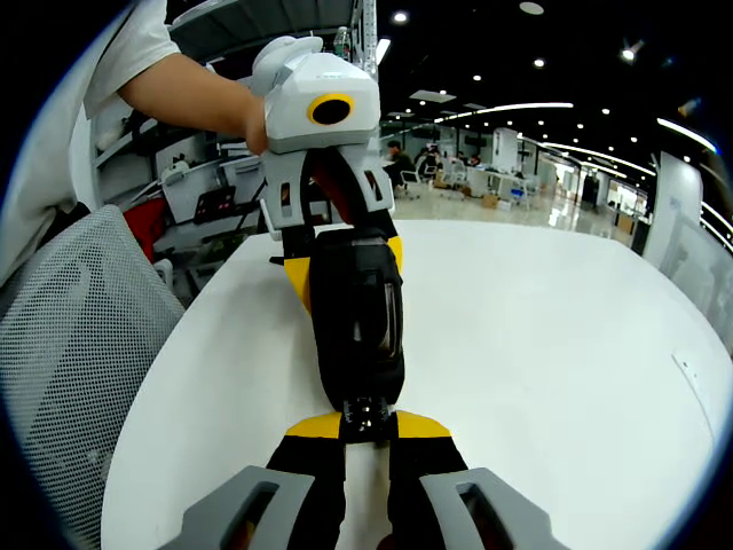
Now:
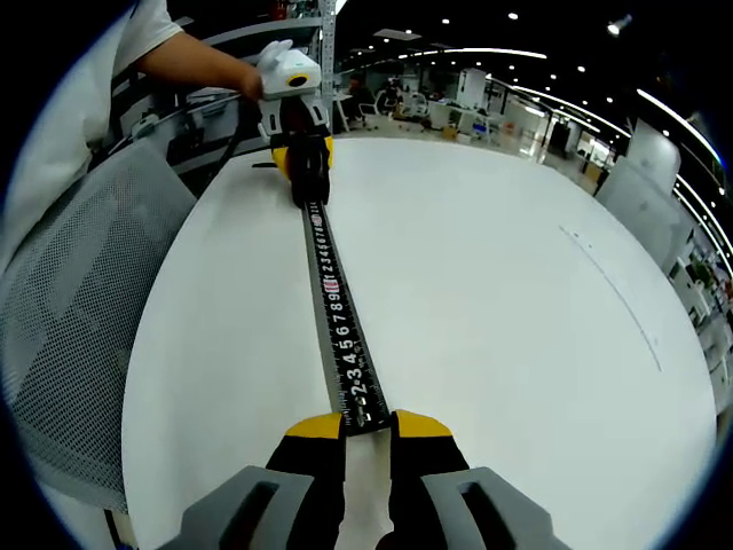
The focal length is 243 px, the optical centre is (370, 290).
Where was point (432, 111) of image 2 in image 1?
[471, 178]
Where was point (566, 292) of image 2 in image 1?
out of view
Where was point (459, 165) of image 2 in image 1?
[554, 268]
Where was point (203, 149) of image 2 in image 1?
[234, 211]
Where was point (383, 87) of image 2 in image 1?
[422, 153]
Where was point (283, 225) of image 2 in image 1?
hidden
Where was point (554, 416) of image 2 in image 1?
out of view
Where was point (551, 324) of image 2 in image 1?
out of view
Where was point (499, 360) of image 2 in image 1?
out of view
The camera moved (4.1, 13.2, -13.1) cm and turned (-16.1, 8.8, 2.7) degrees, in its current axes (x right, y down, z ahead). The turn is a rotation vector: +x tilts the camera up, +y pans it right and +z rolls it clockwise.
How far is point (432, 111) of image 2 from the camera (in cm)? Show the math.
Match in image 1: (471, 178)
Lens distortion: too large to triangulate
Depth ~ 366.2 cm
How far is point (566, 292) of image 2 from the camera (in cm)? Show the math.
Match in image 1: out of view, so can't triangulate
Depth ~ 18.9 cm
